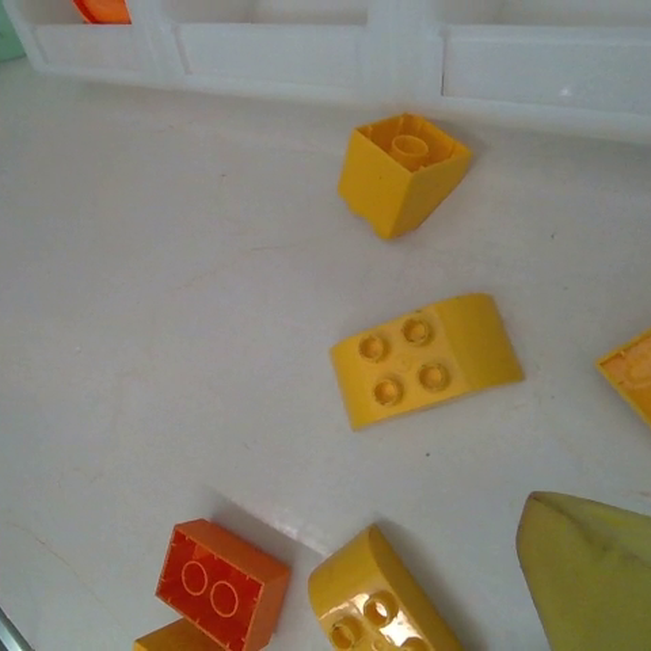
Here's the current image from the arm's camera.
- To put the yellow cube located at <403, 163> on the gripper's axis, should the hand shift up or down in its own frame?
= Up.
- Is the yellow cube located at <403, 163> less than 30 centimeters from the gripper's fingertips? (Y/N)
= Y.
